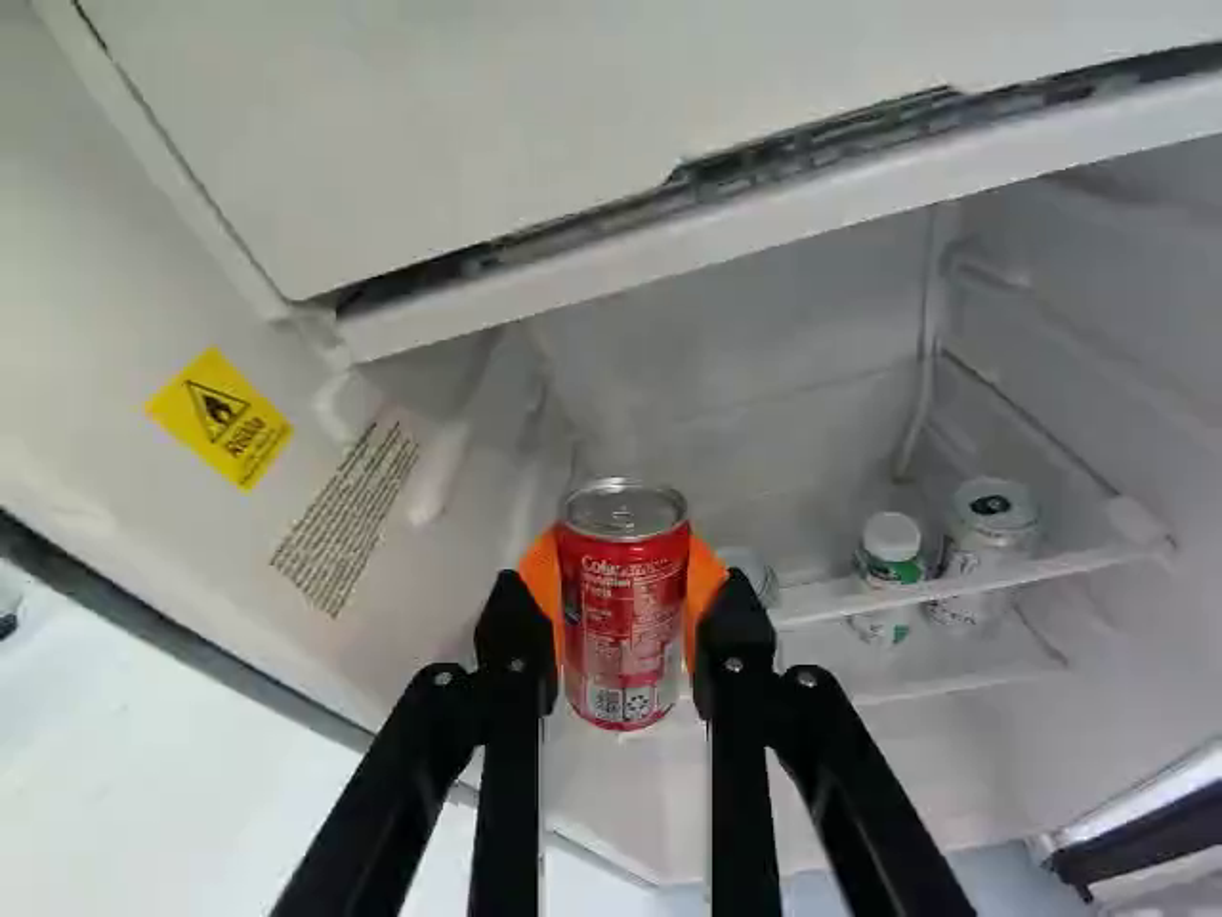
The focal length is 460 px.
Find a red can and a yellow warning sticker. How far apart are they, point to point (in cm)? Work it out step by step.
Red can: at (625, 610), depth ≈ 17.6 cm
Yellow warning sticker: at (220, 415), depth ≈ 13.0 cm
Offset across the image ≈ 13.5 cm
Depth offset = 17.6 − 13.0 = 4.6 cm
Distance = √(offset across the image² + depth offset²) = √(13.5² + 4.6²) = 14.3 cm
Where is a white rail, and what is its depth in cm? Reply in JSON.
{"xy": [1068, 562], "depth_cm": 27.7}
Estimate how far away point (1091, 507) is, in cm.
31.0
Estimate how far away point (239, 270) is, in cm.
13.7
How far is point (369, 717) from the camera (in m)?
0.167
